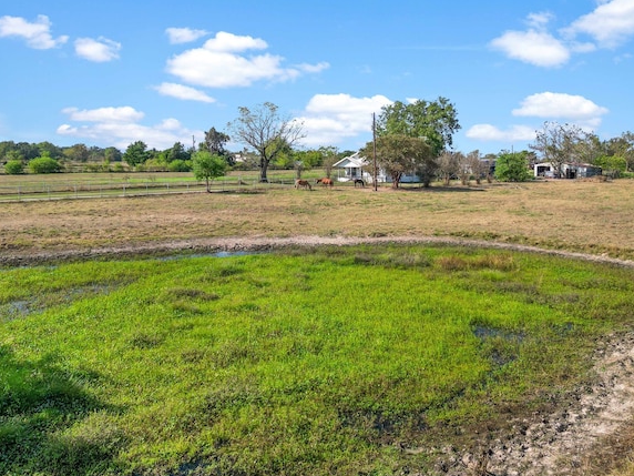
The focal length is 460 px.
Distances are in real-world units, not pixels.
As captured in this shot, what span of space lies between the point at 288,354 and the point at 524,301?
662 cm

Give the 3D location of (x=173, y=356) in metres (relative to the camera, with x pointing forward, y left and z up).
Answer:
(8.02, 2.50, -2.07)

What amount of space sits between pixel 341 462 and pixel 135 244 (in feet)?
52.6

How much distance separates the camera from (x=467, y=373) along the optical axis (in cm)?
767

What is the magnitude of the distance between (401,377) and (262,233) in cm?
1549

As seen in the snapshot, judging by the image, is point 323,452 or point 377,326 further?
point 377,326

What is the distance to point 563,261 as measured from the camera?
636 inches

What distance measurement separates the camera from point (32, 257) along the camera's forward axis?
1674cm

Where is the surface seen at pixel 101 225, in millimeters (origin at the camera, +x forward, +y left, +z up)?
(23929, 11148, 626)

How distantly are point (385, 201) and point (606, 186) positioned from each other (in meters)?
33.2

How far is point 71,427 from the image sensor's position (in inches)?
233

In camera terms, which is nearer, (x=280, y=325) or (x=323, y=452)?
(x=323, y=452)

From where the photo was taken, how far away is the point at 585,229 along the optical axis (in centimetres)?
2215

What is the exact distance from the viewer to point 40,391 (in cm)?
664

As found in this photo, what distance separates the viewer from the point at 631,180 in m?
71.8

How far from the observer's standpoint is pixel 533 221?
25.1 meters

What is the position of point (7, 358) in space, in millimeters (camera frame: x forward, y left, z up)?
(7752, 5208, -2033)

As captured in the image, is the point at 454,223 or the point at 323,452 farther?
the point at 454,223

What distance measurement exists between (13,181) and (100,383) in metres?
58.9

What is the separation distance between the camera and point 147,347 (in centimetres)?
840

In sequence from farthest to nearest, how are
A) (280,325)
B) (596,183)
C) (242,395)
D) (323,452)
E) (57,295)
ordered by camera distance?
(596,183) → (57,295) → (280,325) → (242,395) → (323,452)

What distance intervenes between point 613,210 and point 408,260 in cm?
2054

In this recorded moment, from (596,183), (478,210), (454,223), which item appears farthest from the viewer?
(596,183)
